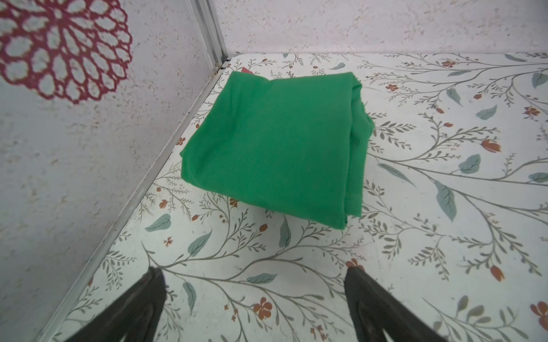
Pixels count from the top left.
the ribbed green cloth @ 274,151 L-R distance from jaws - Right 1.8 cm
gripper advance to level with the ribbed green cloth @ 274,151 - 11.0 cm
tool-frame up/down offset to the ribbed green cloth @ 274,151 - Up 2.0 cm
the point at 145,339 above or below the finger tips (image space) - Below
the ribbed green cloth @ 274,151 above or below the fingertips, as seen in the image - Above
